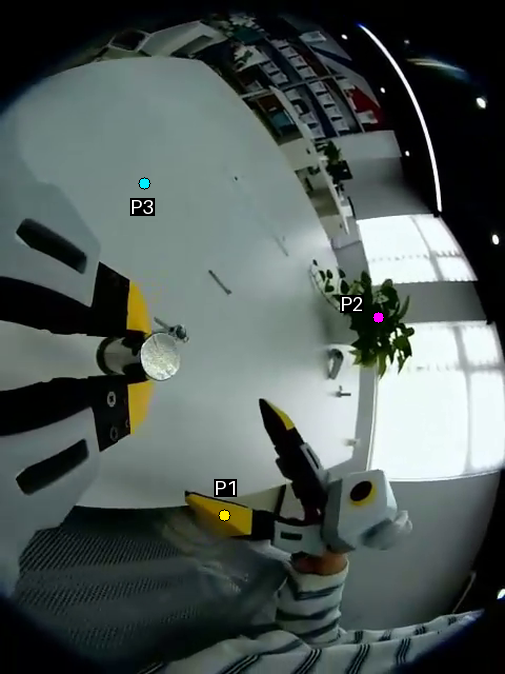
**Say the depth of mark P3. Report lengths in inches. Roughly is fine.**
roughly 8 in

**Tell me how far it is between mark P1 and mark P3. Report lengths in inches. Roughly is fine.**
roughly 14 in

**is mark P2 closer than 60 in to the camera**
yep

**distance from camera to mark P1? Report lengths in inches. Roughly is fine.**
roughly 5 in

